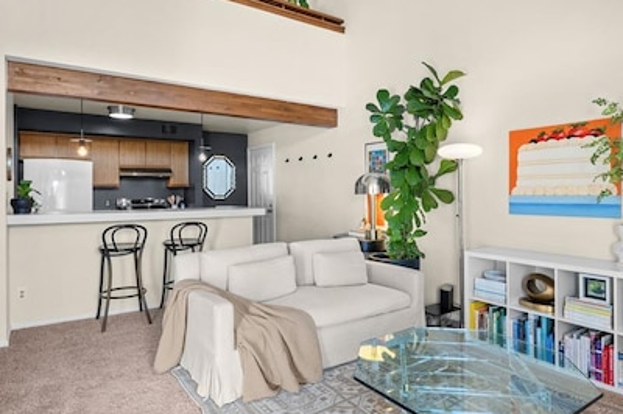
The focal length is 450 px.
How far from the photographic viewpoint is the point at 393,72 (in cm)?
497

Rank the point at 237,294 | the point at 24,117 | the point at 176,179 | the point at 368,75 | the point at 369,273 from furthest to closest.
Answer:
the point at 176,179 → the point at 24,117 → the point at 368,75 → the point at 369,273 → the point at 237,294

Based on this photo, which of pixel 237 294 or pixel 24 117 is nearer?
pixel 237 294

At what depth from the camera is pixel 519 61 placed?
385 cm

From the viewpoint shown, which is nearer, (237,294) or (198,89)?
(237,294)

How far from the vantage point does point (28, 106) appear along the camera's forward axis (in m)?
6.24

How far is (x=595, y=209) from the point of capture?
337 centimetres

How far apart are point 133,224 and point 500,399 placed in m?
3.97

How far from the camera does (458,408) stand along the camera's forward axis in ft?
6.58

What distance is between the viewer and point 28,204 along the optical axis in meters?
4.72

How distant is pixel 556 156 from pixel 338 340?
2.25 meters

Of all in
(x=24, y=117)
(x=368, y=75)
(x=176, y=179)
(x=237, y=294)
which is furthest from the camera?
(x=176, y=179)

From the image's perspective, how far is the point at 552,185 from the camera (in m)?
3.64

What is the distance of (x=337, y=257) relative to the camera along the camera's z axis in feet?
12.8

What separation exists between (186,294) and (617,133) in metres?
3.30

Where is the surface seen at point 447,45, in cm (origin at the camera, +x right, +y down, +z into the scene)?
(136, -161, 442)

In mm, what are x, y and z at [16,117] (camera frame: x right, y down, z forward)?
(-4021, -1233, 6275)

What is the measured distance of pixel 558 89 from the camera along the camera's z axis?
360cm

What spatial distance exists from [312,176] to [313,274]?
256cm

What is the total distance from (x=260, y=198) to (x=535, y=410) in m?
6.14

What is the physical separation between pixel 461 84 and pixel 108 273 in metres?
3.97

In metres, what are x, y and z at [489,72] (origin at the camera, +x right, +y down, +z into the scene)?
(1.64, -1.24, 4.07)
